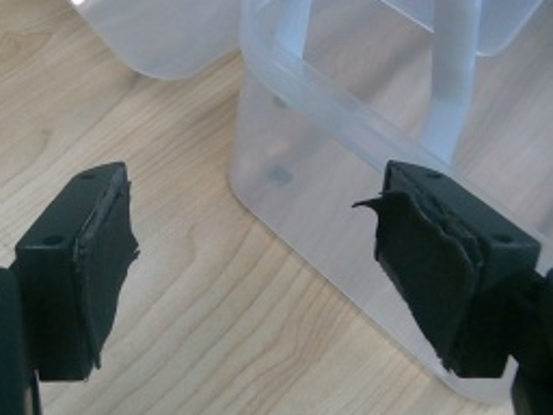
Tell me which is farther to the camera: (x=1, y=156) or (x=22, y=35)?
(x=22, y=35)

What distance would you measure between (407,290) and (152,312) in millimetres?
135

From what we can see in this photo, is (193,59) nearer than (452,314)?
No

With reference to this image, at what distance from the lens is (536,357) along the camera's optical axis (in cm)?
7.6

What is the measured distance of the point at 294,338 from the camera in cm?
21.1

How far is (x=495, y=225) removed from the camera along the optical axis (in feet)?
0.277

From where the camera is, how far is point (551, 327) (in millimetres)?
72

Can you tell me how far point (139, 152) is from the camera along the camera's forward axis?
0.798 feet

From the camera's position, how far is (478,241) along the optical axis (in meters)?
0.081

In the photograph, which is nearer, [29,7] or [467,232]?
[467,232]

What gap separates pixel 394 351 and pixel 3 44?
0.274 m

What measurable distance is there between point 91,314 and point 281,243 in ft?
0.529

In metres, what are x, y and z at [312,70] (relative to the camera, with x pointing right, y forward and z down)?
(0.011, 0.152, -0.044)

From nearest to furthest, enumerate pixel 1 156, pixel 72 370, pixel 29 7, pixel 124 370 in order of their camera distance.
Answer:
pixel 72 370, pixel 124 370, pixel 1 156, pixel 29 7

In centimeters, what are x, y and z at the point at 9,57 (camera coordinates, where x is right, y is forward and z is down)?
(-15.7, 25.7, -8.9)

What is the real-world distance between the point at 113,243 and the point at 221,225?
0.474ft

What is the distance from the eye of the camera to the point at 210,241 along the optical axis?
0.742 feet

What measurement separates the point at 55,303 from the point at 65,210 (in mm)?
17

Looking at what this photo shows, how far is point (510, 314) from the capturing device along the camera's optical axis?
8.1 centimetres

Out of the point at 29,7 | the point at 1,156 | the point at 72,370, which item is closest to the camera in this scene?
the point at 72,370

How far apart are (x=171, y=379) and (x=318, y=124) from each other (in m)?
0.120

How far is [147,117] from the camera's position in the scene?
0.255m

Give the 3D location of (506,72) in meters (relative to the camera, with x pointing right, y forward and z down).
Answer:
(0.151, 0.329, -0.090)
